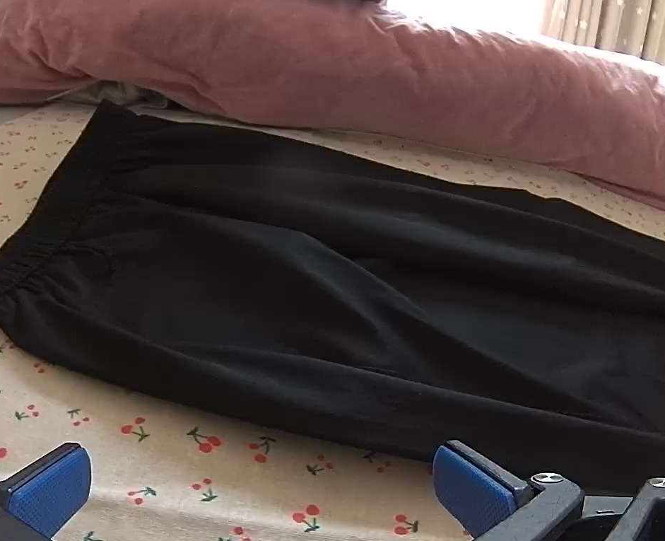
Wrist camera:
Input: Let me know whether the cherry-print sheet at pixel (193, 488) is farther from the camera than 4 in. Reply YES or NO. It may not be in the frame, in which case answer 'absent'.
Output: YES
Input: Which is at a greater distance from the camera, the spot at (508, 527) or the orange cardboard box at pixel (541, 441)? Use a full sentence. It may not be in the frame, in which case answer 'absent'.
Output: absent
